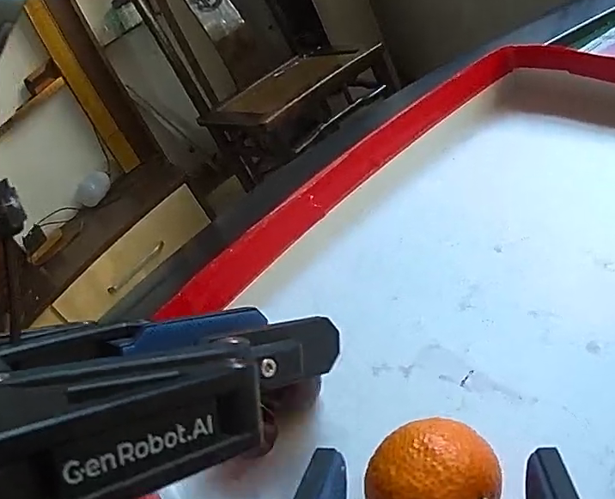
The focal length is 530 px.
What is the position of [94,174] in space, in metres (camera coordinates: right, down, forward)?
(-0.800, -0.293, 1.843)

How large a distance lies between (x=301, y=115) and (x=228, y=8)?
49.0cm

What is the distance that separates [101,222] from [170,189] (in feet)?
0.940

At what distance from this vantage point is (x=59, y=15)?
1.530m

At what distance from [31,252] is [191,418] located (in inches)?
78.14

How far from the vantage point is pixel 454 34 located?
64.49 inches

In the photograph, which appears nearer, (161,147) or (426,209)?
(426,209)

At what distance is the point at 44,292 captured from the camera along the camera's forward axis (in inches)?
60.41

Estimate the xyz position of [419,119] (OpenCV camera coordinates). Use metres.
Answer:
(0.056, -0.069, 0.269)

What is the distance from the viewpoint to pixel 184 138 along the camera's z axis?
184.7cm

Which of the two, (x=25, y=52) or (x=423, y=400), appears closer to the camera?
(x=423, y=400)

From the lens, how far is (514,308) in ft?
0.566

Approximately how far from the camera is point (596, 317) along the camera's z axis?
6.04 inches

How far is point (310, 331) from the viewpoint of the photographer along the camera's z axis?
0.160 metres

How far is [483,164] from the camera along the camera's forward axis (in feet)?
0.807

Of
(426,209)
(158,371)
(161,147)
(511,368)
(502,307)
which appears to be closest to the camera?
(158,371)

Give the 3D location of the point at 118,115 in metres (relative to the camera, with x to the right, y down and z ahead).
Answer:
(-0.688, -0.484, 1.764)

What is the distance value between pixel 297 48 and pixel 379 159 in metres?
1.494

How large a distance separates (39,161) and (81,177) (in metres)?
0.182

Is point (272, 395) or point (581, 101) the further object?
point (581, 101)

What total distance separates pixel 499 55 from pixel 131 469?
28.8 cm

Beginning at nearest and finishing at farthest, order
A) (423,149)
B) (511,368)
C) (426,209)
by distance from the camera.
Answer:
(511,368) < (426,209) < (423,149)

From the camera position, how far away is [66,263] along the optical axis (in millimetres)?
1610
